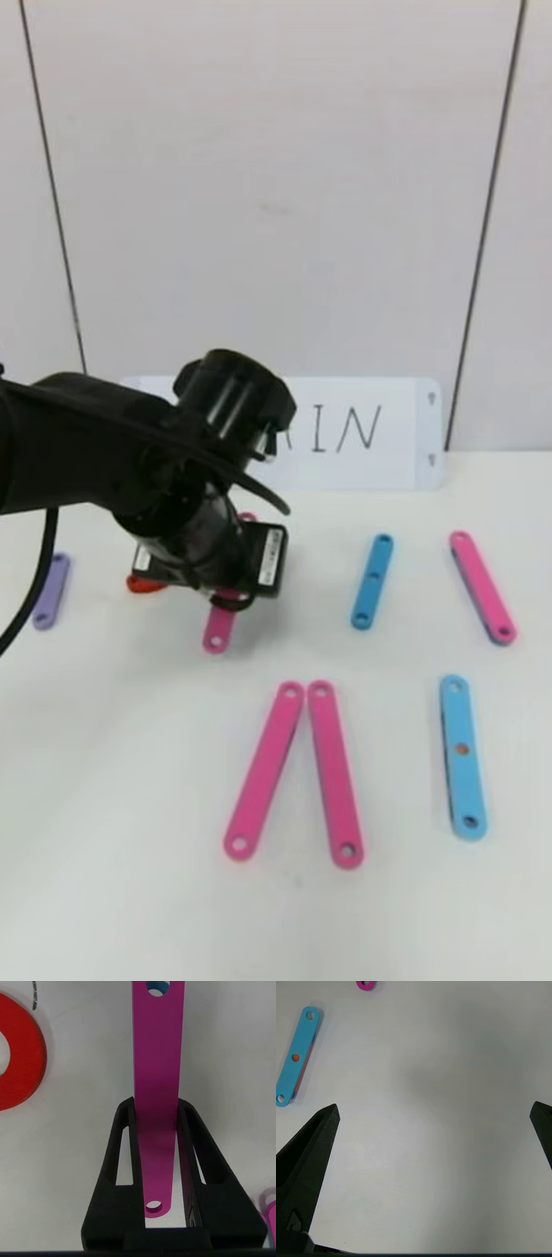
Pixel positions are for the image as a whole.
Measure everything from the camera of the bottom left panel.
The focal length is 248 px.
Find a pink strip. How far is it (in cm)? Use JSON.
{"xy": [158, 1053], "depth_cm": 10.6}
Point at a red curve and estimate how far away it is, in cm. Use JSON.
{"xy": [16, 1053], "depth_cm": 14.1}
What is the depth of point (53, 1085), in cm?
15.2
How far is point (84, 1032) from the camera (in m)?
0.148
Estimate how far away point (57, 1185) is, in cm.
16.2
